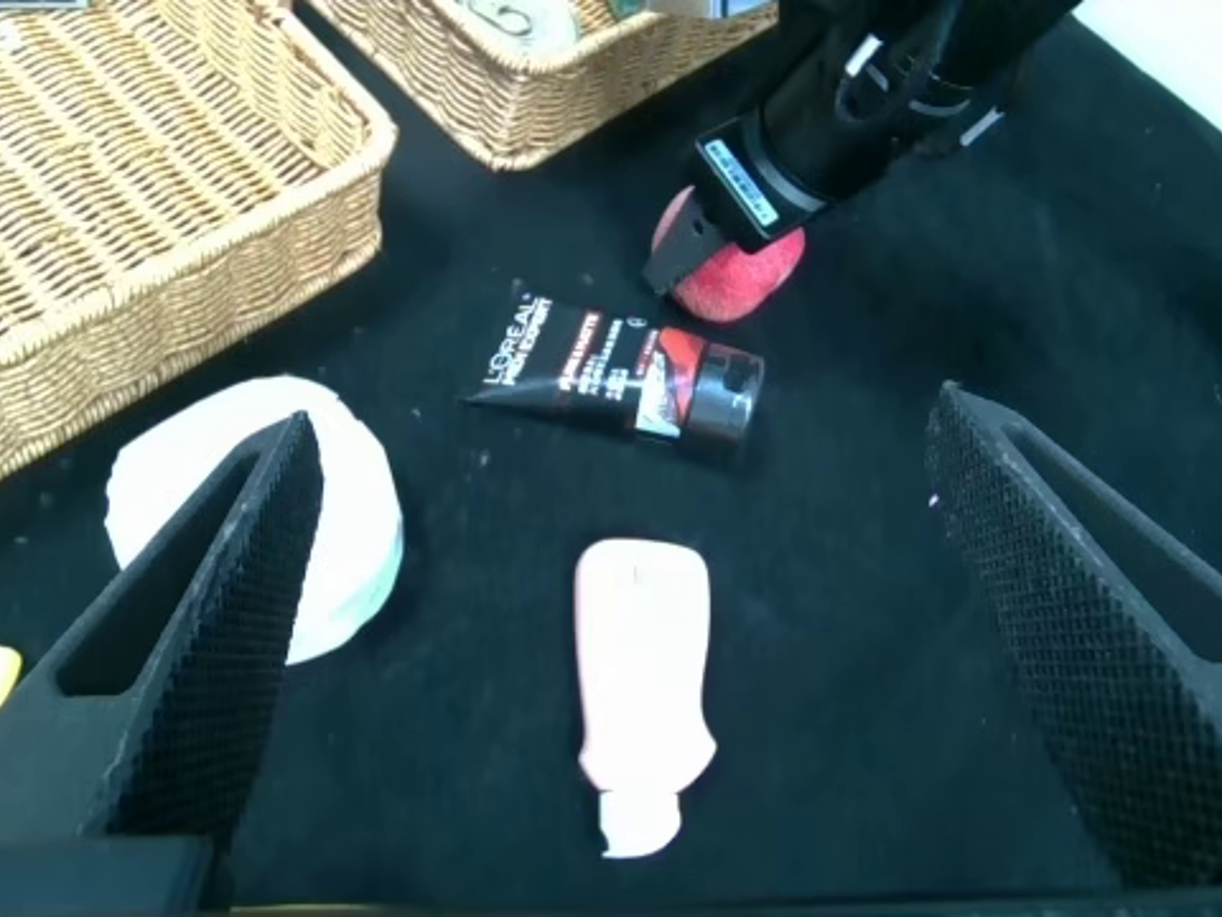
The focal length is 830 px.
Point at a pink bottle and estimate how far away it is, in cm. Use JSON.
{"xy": [640, 668], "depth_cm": 30.7}
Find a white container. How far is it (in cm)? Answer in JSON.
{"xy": [355, 523], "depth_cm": 29.8}
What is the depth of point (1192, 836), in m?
0.07
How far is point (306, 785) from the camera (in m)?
0.29
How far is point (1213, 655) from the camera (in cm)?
7.7
